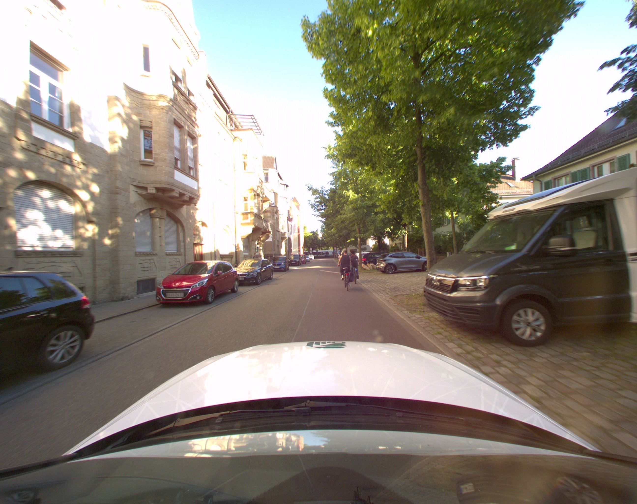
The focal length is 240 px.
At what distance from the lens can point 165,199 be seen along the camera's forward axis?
10.6m

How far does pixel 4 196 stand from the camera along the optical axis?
5.76m

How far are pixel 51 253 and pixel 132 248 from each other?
247 centimetres

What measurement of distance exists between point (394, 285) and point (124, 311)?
10.0 metres

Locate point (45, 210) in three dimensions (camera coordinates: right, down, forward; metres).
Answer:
(-8.01, -1.16, 6.89)

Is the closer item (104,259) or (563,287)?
(563,287)

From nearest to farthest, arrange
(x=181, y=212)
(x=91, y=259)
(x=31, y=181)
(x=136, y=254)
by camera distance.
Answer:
(x=31, y=181), (x=91, y=259), (x=136, y=254), (x=181, y=212)

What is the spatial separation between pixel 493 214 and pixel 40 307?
791 cm

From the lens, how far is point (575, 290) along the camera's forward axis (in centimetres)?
361

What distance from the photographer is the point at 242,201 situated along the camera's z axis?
21139mm

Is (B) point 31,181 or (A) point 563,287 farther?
(B) point 31,181

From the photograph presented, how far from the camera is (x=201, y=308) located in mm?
7685

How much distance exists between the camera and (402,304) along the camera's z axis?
6.84 meters

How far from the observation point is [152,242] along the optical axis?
34.8 ft

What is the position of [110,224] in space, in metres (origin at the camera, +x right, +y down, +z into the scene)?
(-7.65, -0.92, 8.58)

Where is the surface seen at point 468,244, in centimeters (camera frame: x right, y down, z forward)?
(326, -15, 536)

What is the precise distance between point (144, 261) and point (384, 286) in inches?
403

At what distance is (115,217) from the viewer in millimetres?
8609

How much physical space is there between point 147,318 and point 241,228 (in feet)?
49.2

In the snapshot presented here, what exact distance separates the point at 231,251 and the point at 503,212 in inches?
734

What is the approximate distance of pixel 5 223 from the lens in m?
5.89

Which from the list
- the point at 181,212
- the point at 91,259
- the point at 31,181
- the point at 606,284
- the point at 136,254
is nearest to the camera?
the point at 606,284

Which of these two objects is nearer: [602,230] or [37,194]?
[602,230]
